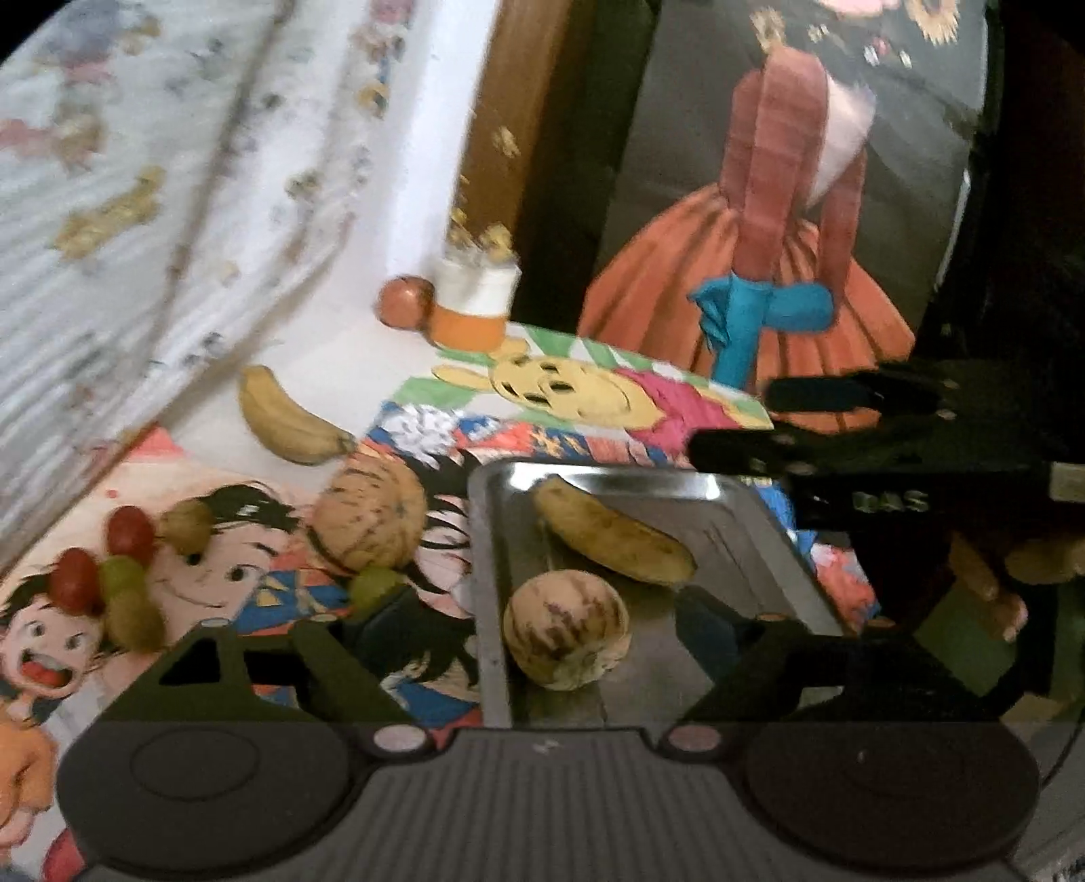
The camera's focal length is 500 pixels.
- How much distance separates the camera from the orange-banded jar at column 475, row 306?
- Roughly 471 millimetres.
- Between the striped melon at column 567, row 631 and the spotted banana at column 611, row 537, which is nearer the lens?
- It looks like the striped melon is nearer.
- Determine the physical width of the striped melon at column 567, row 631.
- That'd be about 48 millimetres.
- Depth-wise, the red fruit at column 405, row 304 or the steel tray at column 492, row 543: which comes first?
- It's the steel tray.
